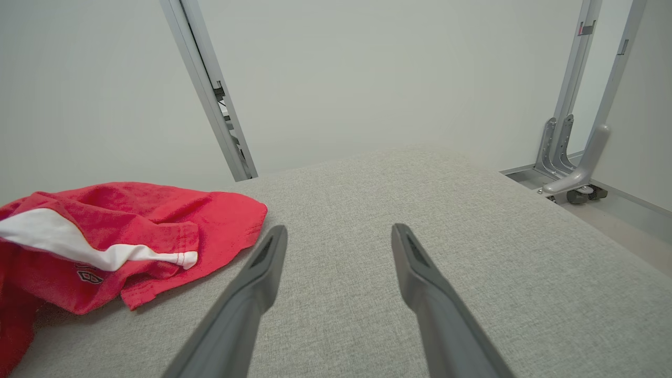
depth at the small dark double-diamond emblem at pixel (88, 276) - 21 cm
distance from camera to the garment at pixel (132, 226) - 24 cm
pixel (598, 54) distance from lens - 73 cm
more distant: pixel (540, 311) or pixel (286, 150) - pixel (286, 150)
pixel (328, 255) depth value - 25 cm
